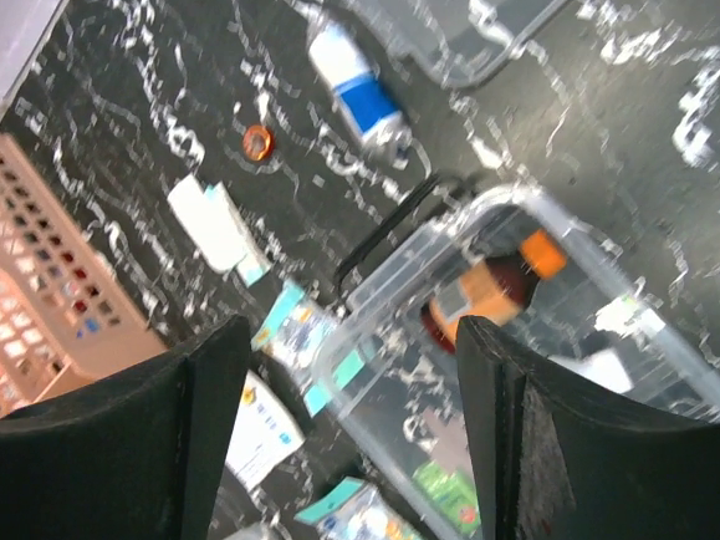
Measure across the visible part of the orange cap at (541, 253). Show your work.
True size ≈ 2.8 cm
Edge pixels: (529, 238), (557, 272)
Size in pixels = √((557 - 529)² + (272 - 238)²) = 44 px
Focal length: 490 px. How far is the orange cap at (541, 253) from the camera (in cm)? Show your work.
Depth = focal length × true size / size in pixels = 490 × 2.8 / 44 = 31.2 cm
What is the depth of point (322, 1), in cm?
36.3
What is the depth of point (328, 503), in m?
0.426
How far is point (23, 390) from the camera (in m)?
0.453
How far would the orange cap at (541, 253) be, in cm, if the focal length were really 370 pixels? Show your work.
Depth = focal length × true size / size in pixels = 370 × 2.8 / 44 = 23.5 cm
